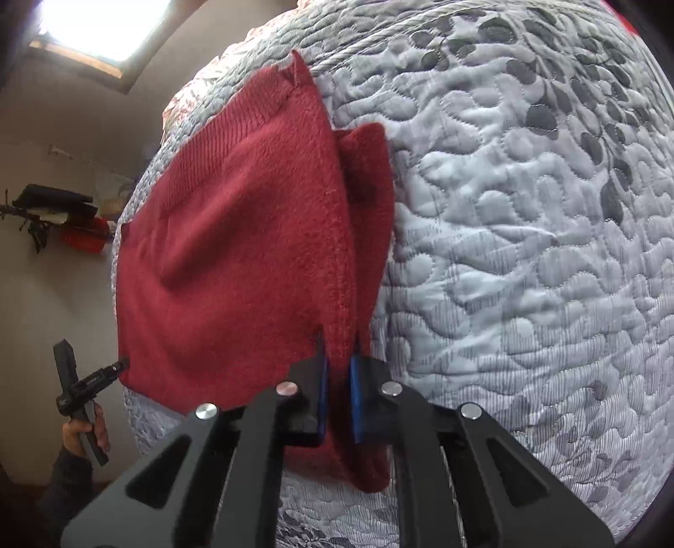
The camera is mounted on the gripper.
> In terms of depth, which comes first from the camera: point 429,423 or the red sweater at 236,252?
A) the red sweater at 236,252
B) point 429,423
B) point 429,423
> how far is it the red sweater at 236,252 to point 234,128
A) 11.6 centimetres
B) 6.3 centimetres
A) 11.6 centimetres
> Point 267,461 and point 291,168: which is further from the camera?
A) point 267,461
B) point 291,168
B) point 291,168
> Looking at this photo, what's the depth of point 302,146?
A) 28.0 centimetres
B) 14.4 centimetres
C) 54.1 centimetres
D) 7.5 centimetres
B) 14.4 centimetres
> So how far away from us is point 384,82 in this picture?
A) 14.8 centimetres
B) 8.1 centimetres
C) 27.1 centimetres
A) 14.8 centimetres
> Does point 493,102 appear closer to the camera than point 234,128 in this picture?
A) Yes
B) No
A) Yes
